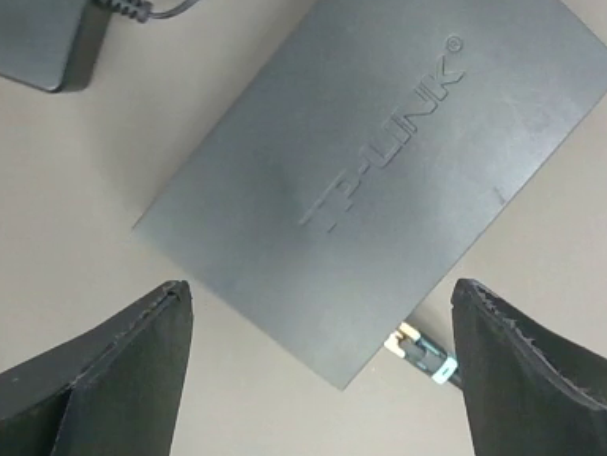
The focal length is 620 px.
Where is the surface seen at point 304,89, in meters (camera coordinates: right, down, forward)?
(0.000, -0.048, 0.215)

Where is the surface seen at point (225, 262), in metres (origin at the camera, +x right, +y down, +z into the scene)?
(-0.029, 0.012, 0.227)

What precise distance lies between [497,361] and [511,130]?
0.131m

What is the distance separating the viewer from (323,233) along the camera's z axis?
226 millimetres

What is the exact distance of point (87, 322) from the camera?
25.3cm

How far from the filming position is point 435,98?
0.217m

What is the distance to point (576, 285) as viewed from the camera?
0.854 ft

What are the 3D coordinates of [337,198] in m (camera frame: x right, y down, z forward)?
(0.012, -0.011, 0.223)

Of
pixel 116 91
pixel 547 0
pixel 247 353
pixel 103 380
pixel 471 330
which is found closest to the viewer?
pixel 103 380

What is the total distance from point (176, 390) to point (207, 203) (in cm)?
9.6

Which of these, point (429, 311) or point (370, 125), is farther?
point (429, 311)

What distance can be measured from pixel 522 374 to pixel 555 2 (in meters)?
0.164

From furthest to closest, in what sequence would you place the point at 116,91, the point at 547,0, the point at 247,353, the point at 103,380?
the point at 247,353
the point at 116,91
the point at 547,0
the point at 103,380

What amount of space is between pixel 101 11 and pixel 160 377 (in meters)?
0.146

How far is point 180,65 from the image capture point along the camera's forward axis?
0.766 ft

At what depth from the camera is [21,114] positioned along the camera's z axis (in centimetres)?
23.4

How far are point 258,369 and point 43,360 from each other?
0.557ft

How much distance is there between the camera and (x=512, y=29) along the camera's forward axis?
0.213m

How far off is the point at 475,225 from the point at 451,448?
10.9cm

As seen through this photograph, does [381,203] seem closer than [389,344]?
Yes

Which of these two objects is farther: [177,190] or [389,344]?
[389,344]

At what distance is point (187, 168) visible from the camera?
0.220 m

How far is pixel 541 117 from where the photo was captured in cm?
22.0
